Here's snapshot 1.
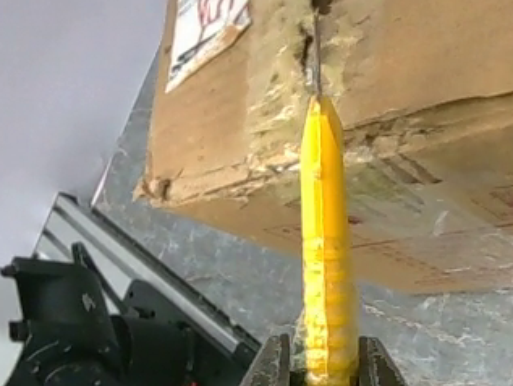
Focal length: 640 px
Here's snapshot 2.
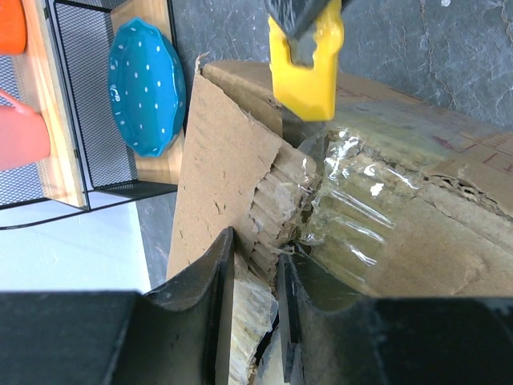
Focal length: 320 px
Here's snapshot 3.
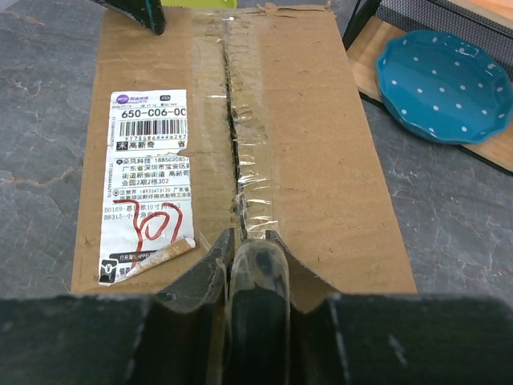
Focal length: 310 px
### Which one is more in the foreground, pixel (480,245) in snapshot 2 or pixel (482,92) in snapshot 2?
pixel (480,245) in snapshot 2

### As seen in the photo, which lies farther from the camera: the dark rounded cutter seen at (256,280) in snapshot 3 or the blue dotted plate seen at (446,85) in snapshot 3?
the blue dotted plate

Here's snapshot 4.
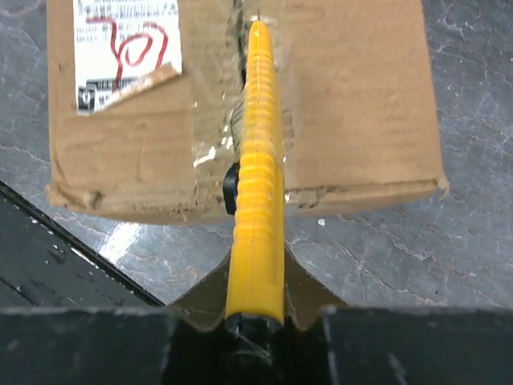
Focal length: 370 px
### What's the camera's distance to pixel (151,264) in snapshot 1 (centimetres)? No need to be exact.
58 cm

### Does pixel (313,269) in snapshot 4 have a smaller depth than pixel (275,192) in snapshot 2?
nope

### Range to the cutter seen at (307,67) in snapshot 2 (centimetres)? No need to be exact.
10 cm

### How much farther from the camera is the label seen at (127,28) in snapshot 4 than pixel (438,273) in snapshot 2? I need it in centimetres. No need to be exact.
8 cm

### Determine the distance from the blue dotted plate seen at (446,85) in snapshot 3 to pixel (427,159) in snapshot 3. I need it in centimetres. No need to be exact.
12 cm

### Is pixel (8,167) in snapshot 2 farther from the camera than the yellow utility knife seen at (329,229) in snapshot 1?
yep

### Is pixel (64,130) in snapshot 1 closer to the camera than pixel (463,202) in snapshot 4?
nope

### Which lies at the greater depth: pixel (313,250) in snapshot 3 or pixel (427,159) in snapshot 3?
pixel (427,159) in snapshot 3

